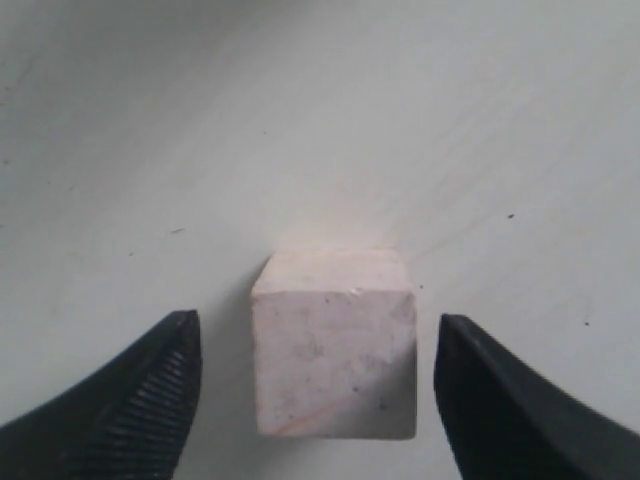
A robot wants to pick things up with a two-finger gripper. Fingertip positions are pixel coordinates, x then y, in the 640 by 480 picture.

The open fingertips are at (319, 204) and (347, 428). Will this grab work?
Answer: Yes

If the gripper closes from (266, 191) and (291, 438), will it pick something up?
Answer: Yes

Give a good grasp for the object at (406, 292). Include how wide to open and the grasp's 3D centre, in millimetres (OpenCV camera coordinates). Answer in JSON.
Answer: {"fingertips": [[233, 320], [445, 318]], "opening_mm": 63, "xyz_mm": [6, 30, 147]}

